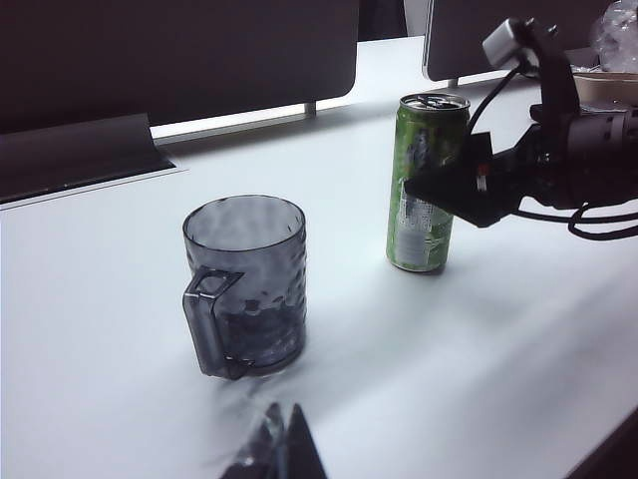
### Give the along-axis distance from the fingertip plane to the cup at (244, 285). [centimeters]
14.7

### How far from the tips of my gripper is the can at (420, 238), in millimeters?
301

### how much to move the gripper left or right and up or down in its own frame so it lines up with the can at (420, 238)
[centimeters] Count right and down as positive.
(8.5, 10.3)

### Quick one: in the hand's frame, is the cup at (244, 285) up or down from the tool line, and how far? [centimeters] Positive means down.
6.7

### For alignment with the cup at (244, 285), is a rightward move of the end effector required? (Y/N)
N.

